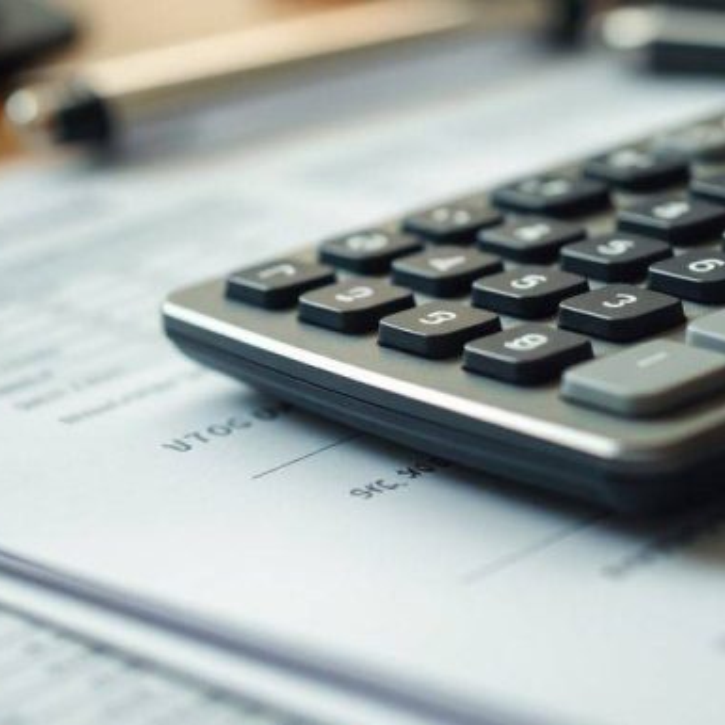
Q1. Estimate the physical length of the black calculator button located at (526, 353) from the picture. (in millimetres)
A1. 13 mm

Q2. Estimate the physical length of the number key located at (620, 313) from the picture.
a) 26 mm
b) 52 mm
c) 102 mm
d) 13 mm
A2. d

